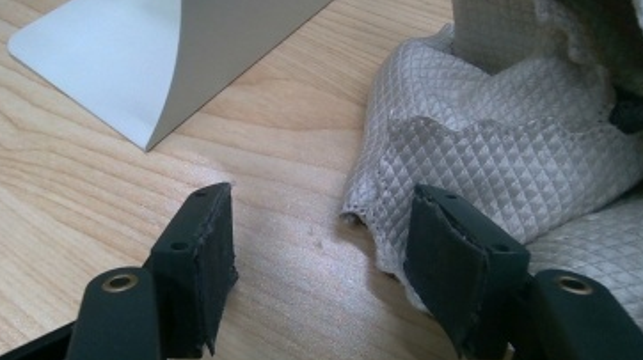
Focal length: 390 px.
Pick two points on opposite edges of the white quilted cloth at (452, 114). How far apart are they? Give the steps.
Real size ≈ 7.1 cm
Opposite edges: (398, 49), (549, 230)
Size in the image = √((549 − 398)² + (230 − 49)²) = 236 px
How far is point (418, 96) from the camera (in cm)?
11.2
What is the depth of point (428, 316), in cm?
10.1
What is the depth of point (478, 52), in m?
0.116
